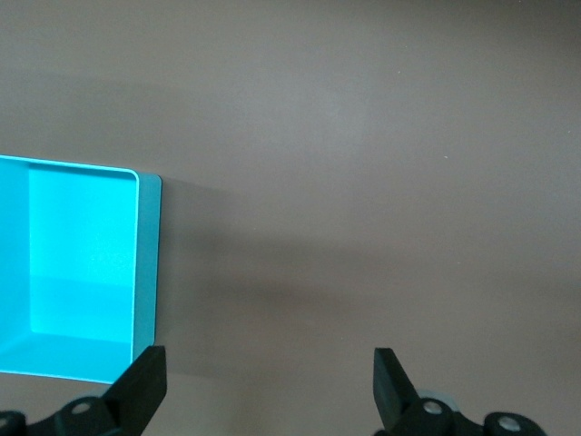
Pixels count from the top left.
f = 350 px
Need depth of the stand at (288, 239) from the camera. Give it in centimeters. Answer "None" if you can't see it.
None
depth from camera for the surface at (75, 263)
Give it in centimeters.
59.9
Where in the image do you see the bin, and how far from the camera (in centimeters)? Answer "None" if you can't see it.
(149, 272), 55.7 centimeters
